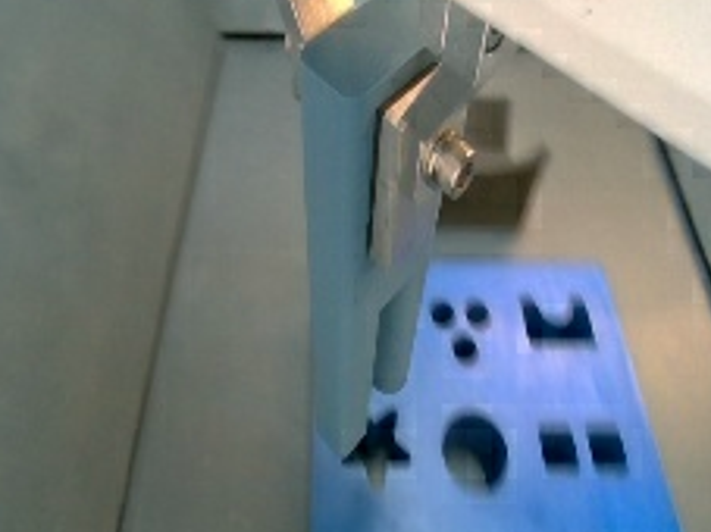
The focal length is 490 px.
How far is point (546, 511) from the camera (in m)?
0.30
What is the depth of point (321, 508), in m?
0.31
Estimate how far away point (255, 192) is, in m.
0.49
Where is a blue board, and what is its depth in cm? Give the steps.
Pixel: (502, 527)
Opposite edges: (314, 483), (665, 483)
Size in pixels = 665 − 314 = 351 px
Actual size ≈ 22.5 cm
Depth = focal length × actual size ÷ size in pixels = 490 × 22.5 ÷ 351 = 31.4 cm
